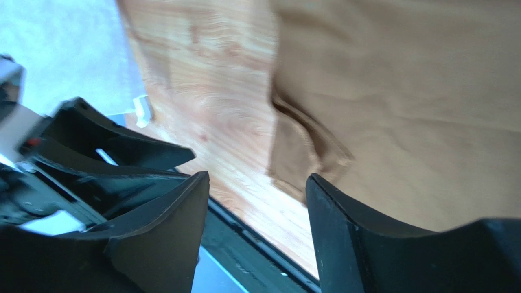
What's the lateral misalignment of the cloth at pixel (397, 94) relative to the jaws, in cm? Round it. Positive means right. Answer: 12
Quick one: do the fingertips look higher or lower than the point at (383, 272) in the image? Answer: higher
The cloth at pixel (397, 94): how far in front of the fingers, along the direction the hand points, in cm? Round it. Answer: 10
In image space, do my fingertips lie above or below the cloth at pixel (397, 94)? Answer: below
